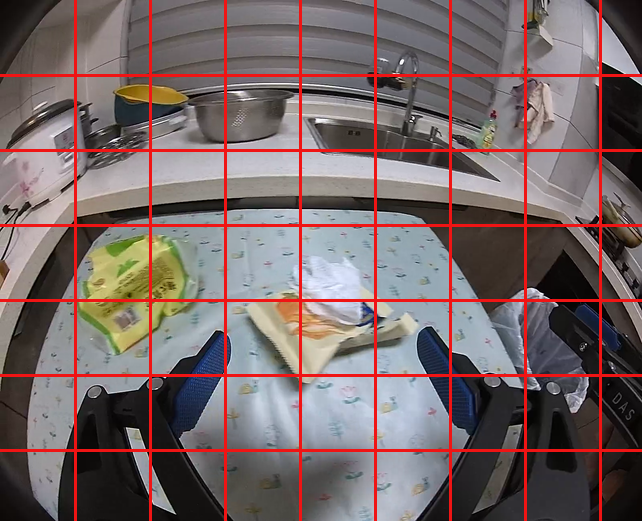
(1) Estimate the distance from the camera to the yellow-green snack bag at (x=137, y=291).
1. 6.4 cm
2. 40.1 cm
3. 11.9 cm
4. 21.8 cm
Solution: 4. 21.8 cm
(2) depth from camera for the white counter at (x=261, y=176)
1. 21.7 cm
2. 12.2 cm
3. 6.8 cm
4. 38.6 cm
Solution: 4. 38.6 cm
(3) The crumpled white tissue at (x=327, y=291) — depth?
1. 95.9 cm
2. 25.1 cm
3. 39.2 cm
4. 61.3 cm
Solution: 2. 25.1 cm
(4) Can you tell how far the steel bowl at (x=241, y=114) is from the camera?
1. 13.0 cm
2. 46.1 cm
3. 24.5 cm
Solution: 2. 46.1 cm
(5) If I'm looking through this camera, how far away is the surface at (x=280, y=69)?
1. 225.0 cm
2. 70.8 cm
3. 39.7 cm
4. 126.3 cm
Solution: 2. 70.8 cm
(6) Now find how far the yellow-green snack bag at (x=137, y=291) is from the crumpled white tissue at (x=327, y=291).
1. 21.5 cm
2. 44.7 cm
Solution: 1. 21.5 cm
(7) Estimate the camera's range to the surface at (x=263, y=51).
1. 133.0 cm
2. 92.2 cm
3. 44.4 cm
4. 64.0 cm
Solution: 4. 64.0 cm
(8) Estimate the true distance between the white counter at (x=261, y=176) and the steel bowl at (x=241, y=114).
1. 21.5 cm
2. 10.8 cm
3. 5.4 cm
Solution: 1. 21.5 cm
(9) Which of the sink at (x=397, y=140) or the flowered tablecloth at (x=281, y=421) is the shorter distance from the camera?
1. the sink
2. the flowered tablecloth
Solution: 2. the flowered tablecloth
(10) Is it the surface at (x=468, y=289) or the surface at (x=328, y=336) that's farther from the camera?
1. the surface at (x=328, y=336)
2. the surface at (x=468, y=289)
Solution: 2. the surface at (x=468, y=289)
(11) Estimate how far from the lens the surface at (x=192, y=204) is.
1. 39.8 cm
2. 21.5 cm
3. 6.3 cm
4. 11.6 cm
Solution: 1. 39.8 cm
